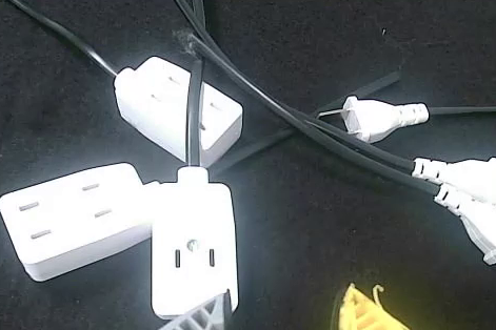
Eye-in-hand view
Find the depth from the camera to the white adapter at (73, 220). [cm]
I'd say 17.0 centimetres.
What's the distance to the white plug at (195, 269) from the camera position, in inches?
About 6.5 inches.
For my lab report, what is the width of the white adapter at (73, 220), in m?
The white adapter at (73, 220): about 0.033 metres.
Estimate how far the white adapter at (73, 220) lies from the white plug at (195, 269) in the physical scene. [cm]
Approximately 4.7 centimetres.
